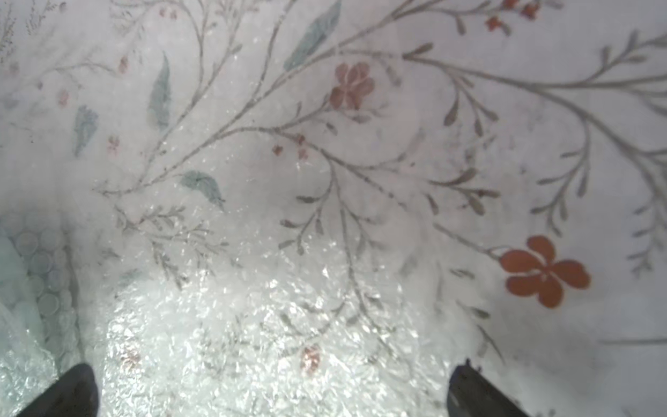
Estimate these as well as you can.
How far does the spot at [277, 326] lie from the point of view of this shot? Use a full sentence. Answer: Relative to the camera, the spot at [277, 326] sits at a depth of 14.4 cm.
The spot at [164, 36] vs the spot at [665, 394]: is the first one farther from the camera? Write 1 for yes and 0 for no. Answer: 1
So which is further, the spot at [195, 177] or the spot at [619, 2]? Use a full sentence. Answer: Ranking the spot at [195, 177] and the spot at [619, 2] by depth, the farther comes out as the spot at [195, 177].
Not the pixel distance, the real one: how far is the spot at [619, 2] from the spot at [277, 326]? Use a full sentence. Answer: The estimated distance from the spot at [277, 326] to the spot at [619, 2] is 13.9 cm.
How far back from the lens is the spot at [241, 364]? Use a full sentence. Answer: The distance from the camera to the spot at [241, 364] is 15.1 cm.
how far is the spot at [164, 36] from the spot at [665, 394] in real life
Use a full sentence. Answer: Between the spot at [665, 394] and the spot at [164, 36], the distance is 20.2 cm.
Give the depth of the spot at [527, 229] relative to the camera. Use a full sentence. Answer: The depth of the spot at [527, 229] is 11.4 cm.
